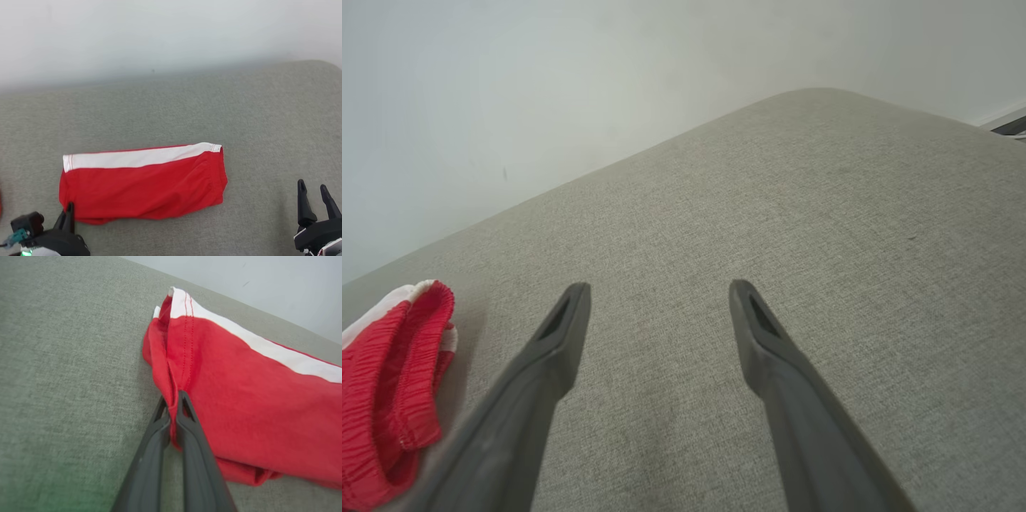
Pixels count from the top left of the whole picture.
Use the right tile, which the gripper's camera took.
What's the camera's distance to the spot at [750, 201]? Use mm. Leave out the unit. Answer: 251
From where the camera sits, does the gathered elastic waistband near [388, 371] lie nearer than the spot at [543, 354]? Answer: Nope
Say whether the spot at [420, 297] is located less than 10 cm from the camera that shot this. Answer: Nope
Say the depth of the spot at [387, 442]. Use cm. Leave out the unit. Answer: 15
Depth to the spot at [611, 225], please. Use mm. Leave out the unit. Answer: 277
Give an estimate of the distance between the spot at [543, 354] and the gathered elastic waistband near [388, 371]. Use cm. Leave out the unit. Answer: 16
